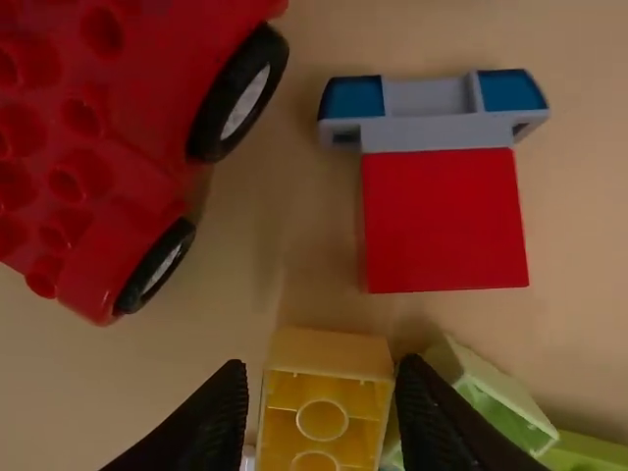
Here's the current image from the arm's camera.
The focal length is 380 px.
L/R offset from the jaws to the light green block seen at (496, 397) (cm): 4.1 to the right
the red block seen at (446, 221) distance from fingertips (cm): 4.8
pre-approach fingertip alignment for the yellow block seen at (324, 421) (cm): 0.0 to the left; 1.2 down
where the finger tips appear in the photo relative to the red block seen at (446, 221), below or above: below
